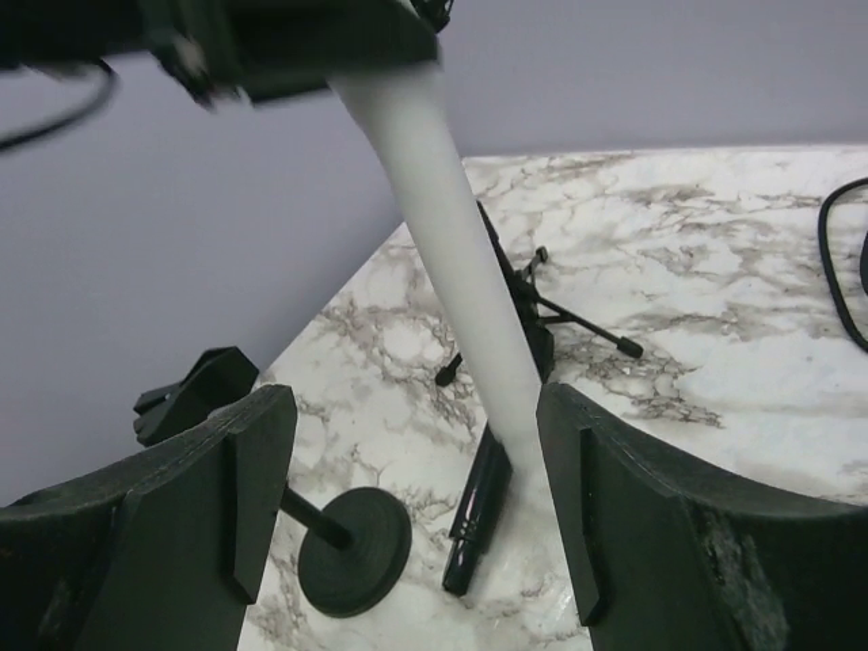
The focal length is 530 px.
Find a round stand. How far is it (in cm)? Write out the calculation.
Location: (345, 582)
Opposite edges: (317, 607), (393, 497)
Size in pixels = √((393 − 317)² + (607 − 497)²) = 134 px
Real size ≈ 10.5 cm
Depth = focal length × real size ÷ size in pixels = 530 × 10.5 ÷ 134 = 41.5 cm
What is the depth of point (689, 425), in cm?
39.5
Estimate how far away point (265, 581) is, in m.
0.49
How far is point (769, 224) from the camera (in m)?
0.48
